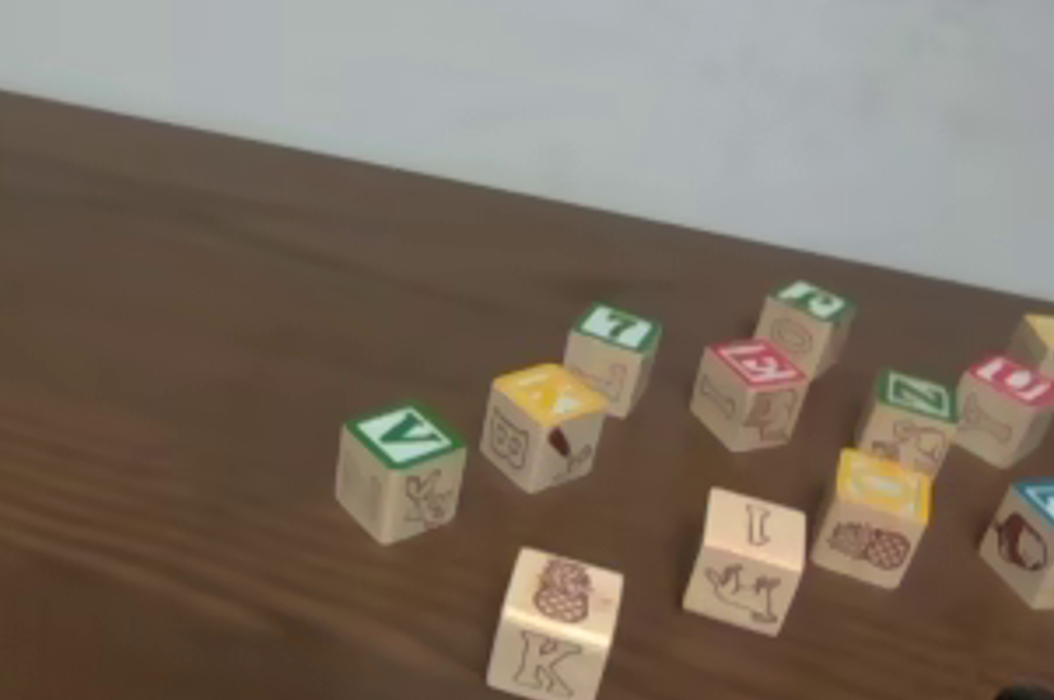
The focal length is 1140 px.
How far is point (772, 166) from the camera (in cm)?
59.0
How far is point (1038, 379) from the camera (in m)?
0.448
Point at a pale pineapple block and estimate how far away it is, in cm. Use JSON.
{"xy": [873, 523], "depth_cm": 36.7}
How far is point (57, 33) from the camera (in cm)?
64.4
